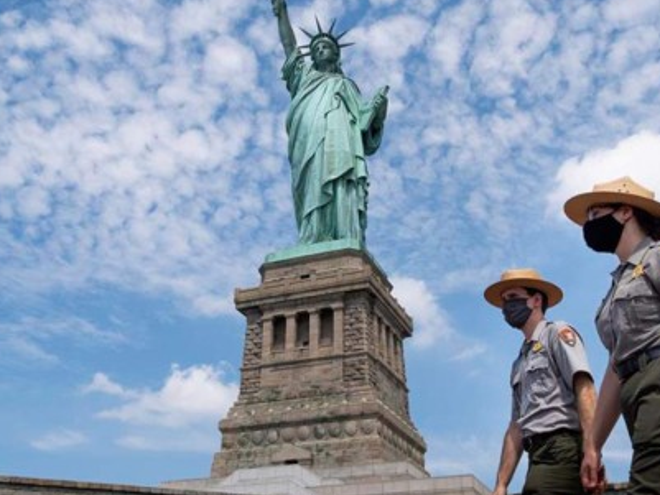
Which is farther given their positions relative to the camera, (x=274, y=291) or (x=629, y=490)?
(x=274, y=291)

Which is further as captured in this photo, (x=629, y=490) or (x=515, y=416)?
(x=515, y=416)

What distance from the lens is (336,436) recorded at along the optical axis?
2886cm

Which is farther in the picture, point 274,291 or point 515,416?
point 274,291

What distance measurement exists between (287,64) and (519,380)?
33646mm

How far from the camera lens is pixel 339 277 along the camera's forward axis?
3140cm

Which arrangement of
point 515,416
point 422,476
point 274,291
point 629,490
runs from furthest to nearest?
1. point 274,291
2. point 422,476
3. point 515,416
4. point 629,490

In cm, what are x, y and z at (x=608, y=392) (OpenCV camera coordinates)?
(132, 69, 419)

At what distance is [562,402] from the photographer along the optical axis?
5.38 meters

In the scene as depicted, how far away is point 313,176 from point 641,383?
3068 centimetres

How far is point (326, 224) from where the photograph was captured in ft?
111

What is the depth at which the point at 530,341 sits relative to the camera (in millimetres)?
5824

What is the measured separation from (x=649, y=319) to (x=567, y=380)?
1.48 meters

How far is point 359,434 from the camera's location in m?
28.5

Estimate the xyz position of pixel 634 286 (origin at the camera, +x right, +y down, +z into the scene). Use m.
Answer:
(1.40, 0.18, 4.06)

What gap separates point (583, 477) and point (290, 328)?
27483 millimetres

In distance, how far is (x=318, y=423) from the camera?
29336 millimetres

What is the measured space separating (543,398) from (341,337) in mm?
25358

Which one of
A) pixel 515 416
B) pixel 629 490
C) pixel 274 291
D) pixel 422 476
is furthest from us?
pixel 274 291

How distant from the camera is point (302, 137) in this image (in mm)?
35188

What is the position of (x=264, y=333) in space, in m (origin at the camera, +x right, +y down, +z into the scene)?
(-2.42, 3.14, 32.07)

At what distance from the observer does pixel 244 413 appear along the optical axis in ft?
101

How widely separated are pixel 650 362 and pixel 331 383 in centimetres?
2660
